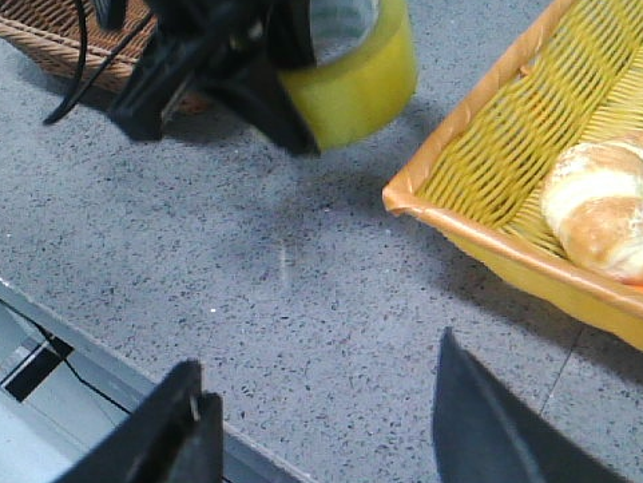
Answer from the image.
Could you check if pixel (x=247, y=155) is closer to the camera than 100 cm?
yes

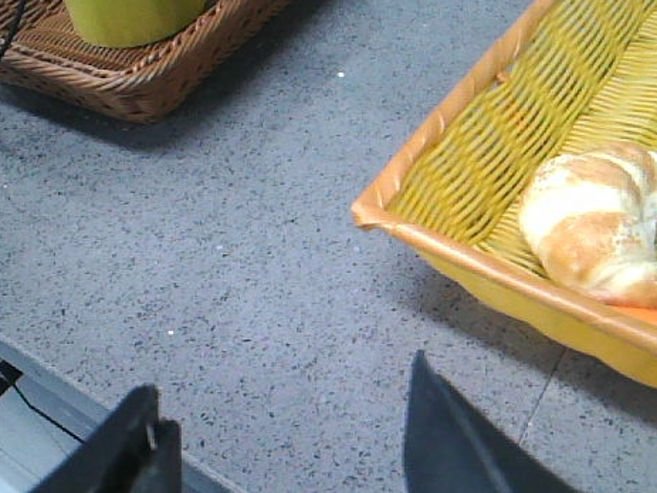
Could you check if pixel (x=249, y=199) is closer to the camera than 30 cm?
no

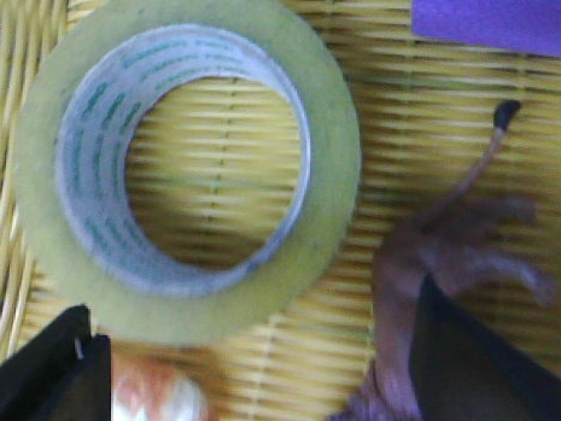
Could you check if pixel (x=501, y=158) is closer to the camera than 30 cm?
yes

